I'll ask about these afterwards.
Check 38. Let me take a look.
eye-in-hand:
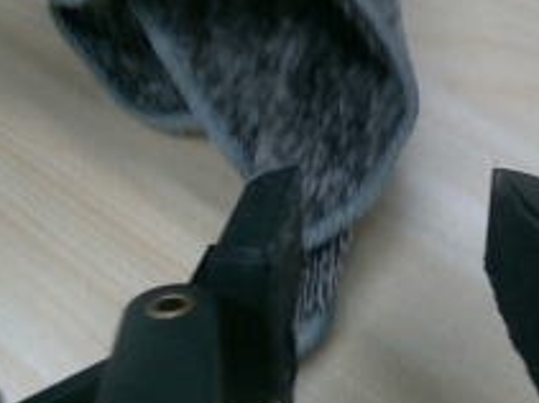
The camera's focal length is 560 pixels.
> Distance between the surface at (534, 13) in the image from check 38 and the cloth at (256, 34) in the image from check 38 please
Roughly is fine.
I get 100 millimeters.
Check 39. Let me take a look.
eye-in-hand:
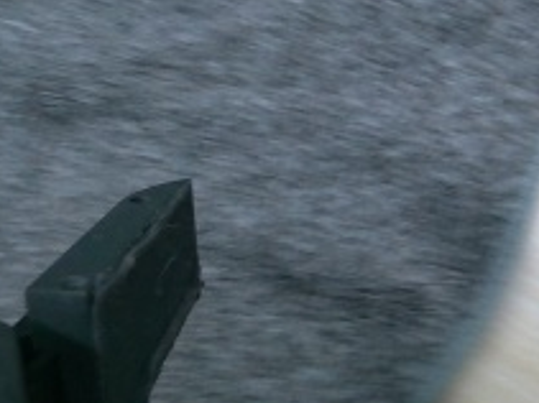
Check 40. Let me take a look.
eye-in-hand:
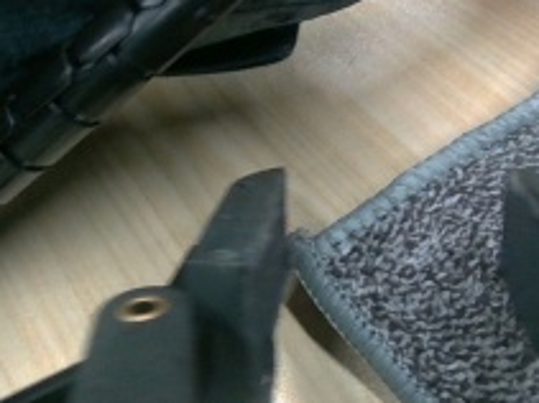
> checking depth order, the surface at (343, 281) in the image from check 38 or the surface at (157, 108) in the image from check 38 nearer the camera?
The closer one is the surface at (343, 281) in the image from check 38.
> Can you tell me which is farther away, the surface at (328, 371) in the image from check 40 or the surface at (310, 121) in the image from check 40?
The surface at (310, 121) in the image from check 40 lies farther out.
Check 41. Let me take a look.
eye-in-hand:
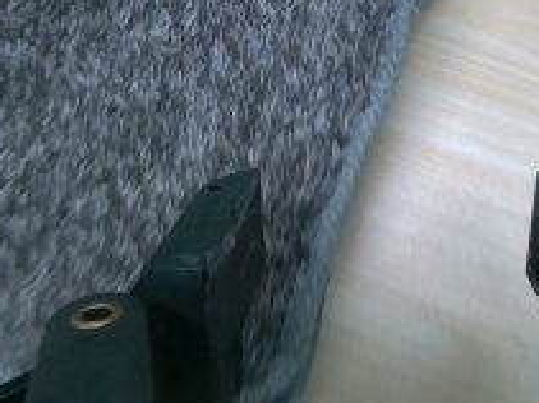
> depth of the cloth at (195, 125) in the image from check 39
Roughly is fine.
It's 192 millimeters away.
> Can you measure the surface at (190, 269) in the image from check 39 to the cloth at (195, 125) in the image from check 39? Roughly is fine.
Looks like 103 millimeters.
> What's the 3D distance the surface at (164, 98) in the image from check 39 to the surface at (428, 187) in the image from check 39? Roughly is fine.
That's roughly 96 millimeters.
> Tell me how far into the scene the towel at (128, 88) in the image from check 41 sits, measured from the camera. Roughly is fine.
About 152 millimeters from the camera.
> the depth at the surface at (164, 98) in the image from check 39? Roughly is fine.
That's 199 millimeters.
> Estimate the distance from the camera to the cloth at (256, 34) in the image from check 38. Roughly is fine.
Maybe 150 millimeters.
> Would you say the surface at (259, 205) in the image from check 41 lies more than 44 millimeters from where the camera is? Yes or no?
Yes.
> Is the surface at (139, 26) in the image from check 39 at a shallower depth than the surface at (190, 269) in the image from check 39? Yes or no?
No.
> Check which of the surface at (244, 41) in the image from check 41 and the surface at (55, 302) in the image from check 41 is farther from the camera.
The surface at (244, 41) in the image from check 41 sits farther back.
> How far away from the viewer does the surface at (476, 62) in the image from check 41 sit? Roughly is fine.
Approximately 151 millimeters.
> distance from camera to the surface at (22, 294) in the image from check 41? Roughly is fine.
Around 122 millimeters.
